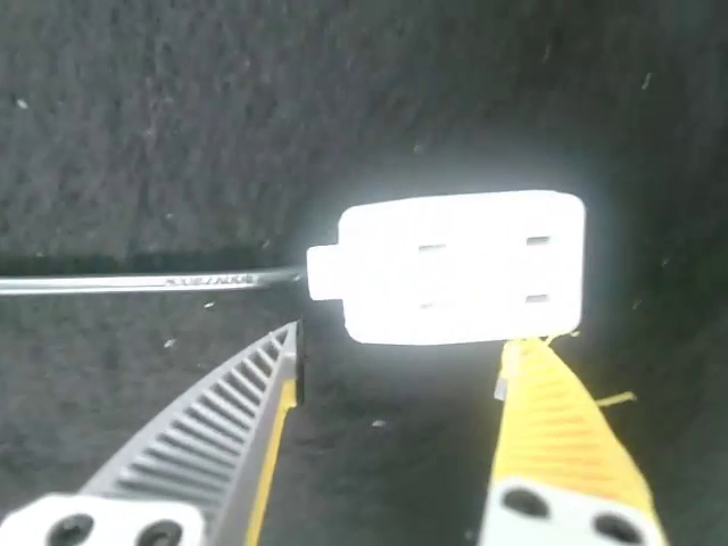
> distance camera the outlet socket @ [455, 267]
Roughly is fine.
5 inches
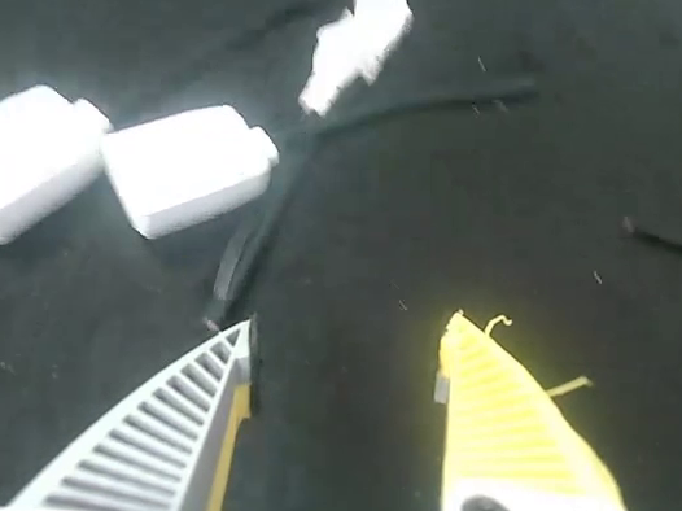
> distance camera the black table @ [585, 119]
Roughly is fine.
11 inches
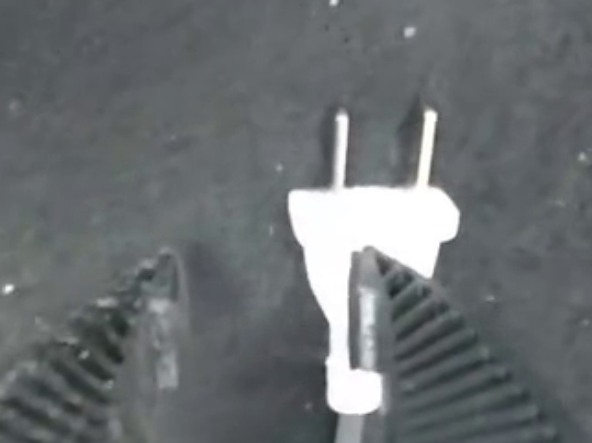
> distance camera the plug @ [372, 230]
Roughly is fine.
5 inches
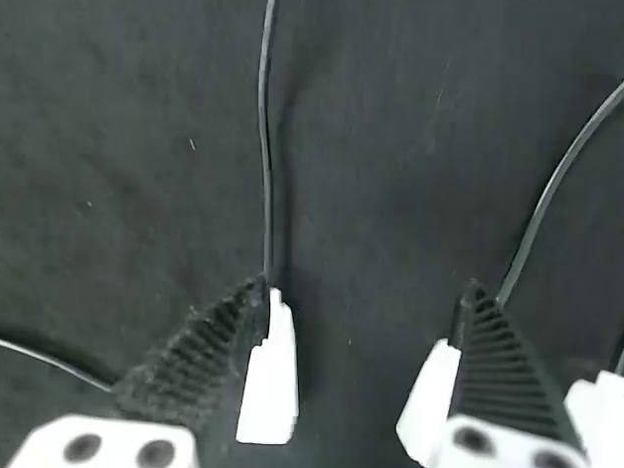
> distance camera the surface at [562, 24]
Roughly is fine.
7 inches
